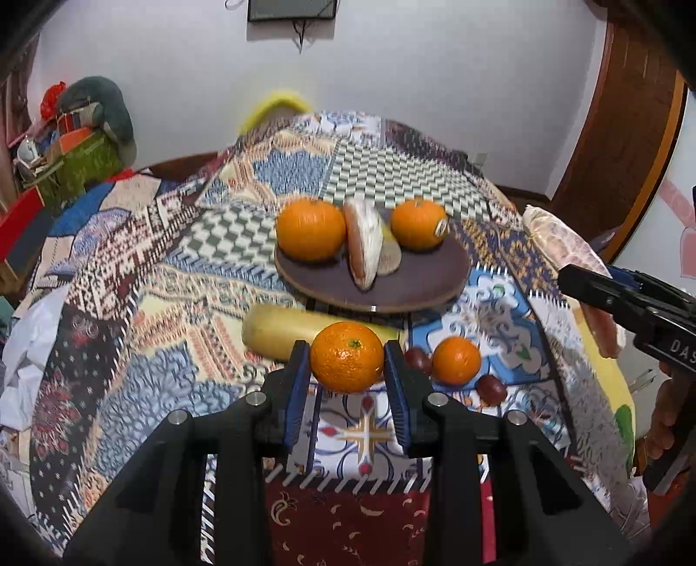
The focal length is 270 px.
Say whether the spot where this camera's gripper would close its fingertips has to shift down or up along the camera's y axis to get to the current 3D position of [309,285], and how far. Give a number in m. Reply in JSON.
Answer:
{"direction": "up", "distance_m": 0.031}

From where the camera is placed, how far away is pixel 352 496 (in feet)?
0.382

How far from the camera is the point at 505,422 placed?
61 mm

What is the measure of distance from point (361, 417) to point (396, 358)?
8.0 cm

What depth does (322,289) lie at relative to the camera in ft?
0.710

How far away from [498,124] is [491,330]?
1.711 meters

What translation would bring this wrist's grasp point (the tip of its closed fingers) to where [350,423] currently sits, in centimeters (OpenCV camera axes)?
(0.1, 5.6, 2.4)

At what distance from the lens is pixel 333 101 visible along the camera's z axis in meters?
1.135

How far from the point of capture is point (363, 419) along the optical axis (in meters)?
0.157

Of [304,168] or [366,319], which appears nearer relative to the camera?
[366,319]

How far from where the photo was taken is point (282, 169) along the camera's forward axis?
15.65 inches

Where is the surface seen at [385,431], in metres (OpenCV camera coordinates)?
(0.023, 0.096, 0.151)

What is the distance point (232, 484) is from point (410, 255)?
26.0 cm

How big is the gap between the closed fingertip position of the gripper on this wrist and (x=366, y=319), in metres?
0.086

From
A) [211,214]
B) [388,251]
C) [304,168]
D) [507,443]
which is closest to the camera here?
[507,443]

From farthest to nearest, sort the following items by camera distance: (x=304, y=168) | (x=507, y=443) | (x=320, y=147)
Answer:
(x=320, y=147) > (x=304, y=168) > (x=507, y=443)

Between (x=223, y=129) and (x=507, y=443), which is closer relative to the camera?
(x=507, y=443)

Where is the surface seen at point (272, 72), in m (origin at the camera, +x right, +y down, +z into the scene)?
(-0.368, -0.999, 0.958)

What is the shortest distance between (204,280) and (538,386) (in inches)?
11.86

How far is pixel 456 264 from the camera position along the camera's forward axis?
24.9cm

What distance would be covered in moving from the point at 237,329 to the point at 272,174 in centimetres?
27.8

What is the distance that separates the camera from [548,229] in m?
0.137

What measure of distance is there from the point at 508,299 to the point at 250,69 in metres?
1.386

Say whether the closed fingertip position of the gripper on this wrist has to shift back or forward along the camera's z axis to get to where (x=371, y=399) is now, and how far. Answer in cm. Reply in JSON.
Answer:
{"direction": "forward", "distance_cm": 3.7}

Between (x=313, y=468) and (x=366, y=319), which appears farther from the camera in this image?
(x=366, y=319)

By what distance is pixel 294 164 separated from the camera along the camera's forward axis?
1.342 ft

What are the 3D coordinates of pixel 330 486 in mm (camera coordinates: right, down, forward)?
(-10, 118, 121)
